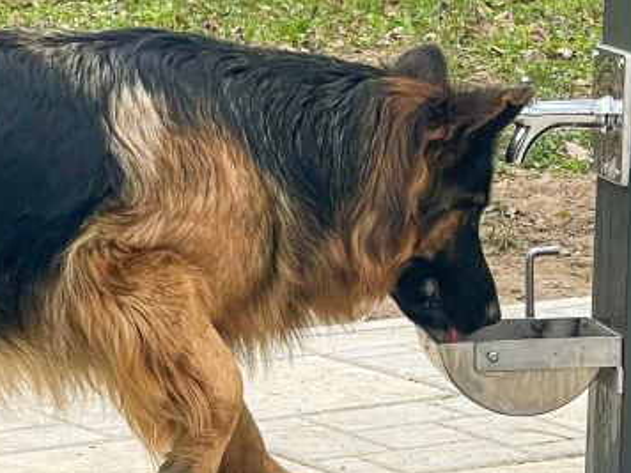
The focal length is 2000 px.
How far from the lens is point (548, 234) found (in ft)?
29.0

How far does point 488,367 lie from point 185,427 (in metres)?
0.78

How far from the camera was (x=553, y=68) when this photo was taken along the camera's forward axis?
11.2m

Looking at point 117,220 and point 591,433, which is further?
point 591,433

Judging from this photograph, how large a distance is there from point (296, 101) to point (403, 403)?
248 centimetres

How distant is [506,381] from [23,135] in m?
1.28

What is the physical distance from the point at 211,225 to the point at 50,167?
36 cm

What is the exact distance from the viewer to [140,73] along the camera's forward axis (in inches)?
168

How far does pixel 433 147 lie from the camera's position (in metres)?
4.41

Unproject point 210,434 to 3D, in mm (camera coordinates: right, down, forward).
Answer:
(-222, 418, 4194)

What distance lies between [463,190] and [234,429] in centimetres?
79

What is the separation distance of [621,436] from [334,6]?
8.87m

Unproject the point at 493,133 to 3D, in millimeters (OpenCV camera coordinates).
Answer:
(390, -225, 4378)

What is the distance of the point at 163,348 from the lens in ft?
13.5

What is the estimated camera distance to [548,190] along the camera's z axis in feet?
31.3

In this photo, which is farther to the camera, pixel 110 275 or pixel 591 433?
pixel 591 433

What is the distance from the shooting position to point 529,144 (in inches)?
180

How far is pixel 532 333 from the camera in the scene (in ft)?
15.2

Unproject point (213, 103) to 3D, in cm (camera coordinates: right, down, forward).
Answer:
(-22, -29, 431)

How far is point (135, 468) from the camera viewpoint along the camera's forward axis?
6041 mm
